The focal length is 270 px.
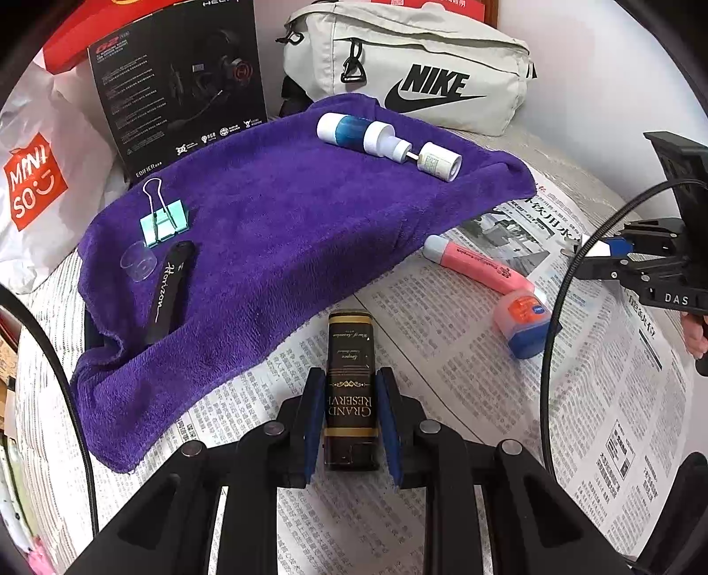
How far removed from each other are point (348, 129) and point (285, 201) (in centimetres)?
10.3

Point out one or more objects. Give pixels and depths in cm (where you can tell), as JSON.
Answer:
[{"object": "black Horizon pen-like stick", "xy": [169, 293], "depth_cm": 13.9}, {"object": "dark brown Grand Reserve tube", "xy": [351, 389], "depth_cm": 11.4}, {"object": "white-and-blue bottle", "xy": [362, 135], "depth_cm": 21.7}, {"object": "purple towel", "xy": [284, 247], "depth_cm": 16.9}, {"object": "green binder clip", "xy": [164, 222], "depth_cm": 17.6}, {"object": "small clear cap", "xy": [138, 262]}]

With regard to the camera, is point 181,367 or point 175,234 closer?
point 181,367

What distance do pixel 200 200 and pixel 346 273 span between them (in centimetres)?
17.2

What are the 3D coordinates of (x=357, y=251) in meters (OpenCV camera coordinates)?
(0.004, -0.028, 0.133)

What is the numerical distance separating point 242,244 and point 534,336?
0.186m

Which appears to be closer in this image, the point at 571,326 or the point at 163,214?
the point at 571,326

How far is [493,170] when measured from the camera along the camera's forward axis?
17.2 cm

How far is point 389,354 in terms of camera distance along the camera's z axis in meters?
0.135

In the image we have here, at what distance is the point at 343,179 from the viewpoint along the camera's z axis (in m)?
0.213

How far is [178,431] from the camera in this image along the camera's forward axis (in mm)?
110

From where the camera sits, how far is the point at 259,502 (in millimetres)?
49

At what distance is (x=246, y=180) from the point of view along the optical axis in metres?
0.220

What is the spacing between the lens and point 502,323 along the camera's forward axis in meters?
0.132

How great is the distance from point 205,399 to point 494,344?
0.157 metres

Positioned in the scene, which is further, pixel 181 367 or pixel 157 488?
pixel 181 367

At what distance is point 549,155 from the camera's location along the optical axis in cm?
30.6

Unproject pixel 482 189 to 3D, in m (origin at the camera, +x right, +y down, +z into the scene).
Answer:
(0.099, -0.088, 0.172)
